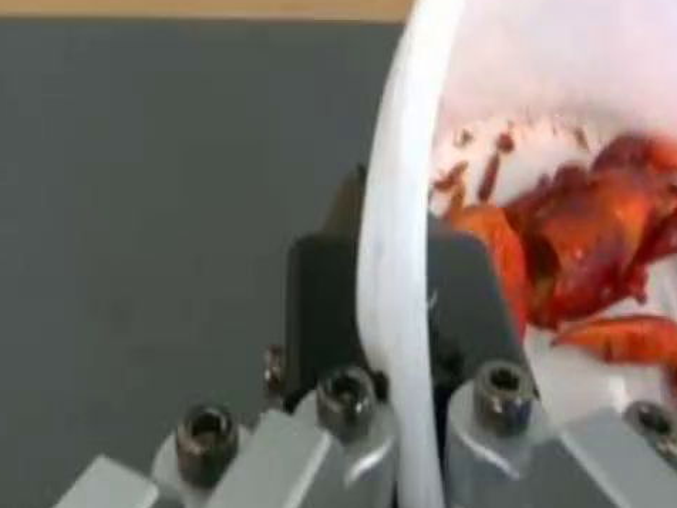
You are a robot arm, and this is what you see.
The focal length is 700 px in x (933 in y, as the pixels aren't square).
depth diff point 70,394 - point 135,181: -7 centimeters
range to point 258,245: 43 centimeters
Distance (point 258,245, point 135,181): 8 centimeters
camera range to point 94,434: 34 centimeters
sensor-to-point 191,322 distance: 39 centimeters
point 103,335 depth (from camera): 37 centimeters
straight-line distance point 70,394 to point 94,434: 2 centimeters
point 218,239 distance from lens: 42 centimeters
